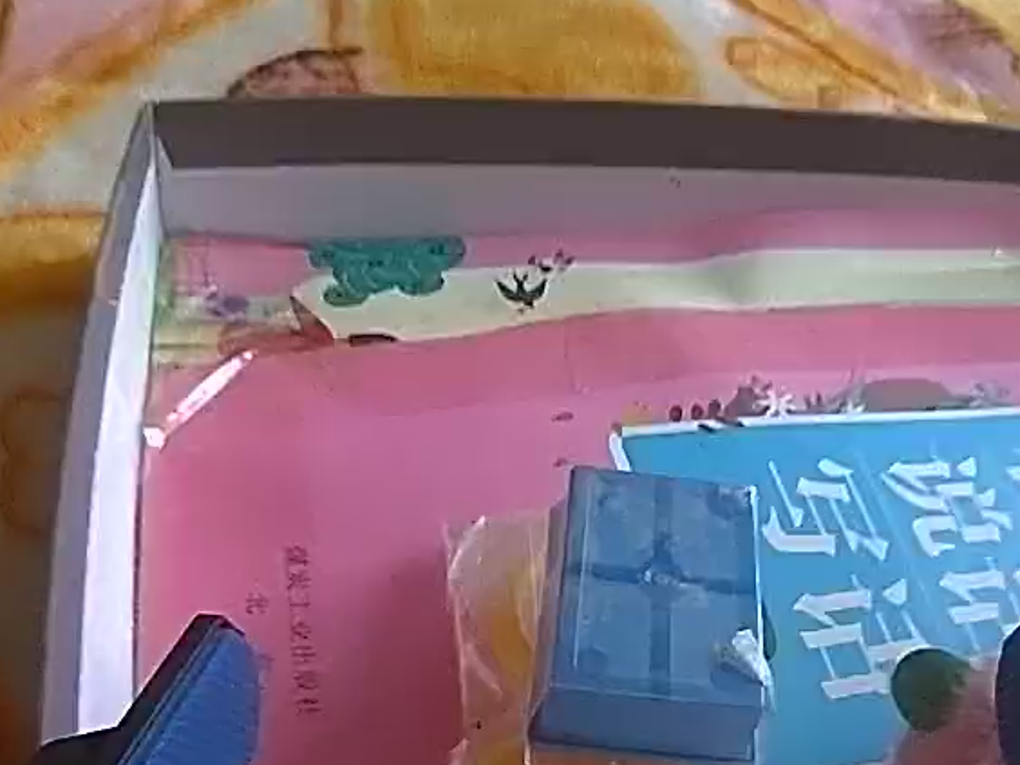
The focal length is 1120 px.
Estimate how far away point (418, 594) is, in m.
0.192
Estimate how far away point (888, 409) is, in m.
0.249
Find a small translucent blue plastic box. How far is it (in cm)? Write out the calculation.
Location: (657, 670)
Edge pixels: (543, 606), (760, 634)
Apparent span = √((760 − 543)² + (634 − 606)²) = 219 px
Physical span ≈ 2.9 cm
Distance from the camera = focal length × physical span ÷ apparent span = 1120 × 2.9 ÷ 219 = 14.8 cm
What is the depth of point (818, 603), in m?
0.203
